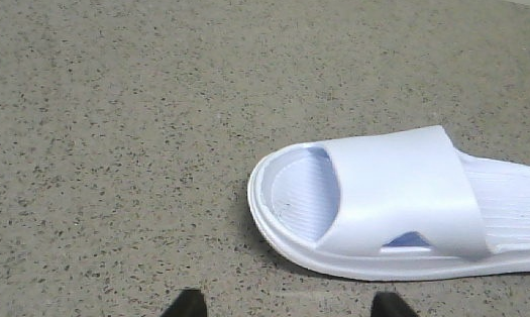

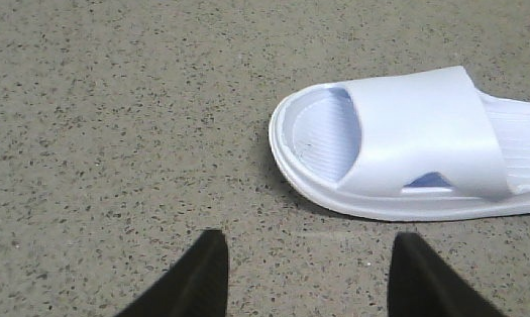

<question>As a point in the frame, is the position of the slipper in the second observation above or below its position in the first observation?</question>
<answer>above</answer>
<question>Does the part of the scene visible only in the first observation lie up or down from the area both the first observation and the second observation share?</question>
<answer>up</answer>
